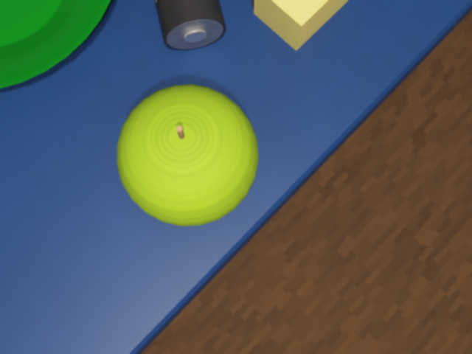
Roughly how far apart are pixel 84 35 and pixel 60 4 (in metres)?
0.037

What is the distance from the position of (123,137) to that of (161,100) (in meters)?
0.023

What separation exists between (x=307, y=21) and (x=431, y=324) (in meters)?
1.000

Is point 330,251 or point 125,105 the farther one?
point 330,251

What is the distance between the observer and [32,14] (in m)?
0.316

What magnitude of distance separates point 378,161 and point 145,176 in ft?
3.412

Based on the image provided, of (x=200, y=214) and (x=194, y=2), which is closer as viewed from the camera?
(x=200, y=214)

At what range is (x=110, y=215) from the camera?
295mm

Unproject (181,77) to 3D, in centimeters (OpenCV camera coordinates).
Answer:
(-2.9, -5.3, 31.1)

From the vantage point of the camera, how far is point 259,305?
1161 millimetres

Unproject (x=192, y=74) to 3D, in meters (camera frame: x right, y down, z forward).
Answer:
(-0.023, -0.055, 0.312)

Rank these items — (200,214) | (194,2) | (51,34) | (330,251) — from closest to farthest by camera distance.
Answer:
(200,214), (194,2), (51,34), (330,251)

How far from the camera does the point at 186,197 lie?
24.4 cm

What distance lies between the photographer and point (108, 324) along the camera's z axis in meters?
0.282

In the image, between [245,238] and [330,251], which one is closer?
[245,238]

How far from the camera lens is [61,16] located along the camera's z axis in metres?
0.312

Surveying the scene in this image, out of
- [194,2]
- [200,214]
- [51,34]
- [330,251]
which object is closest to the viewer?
[200,214]

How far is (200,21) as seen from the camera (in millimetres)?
287

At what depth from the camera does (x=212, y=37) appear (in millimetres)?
306

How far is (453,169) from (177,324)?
2.144 ft

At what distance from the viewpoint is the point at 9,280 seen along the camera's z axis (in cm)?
28.8

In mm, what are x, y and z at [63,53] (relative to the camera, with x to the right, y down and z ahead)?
(-86, -62, 292)
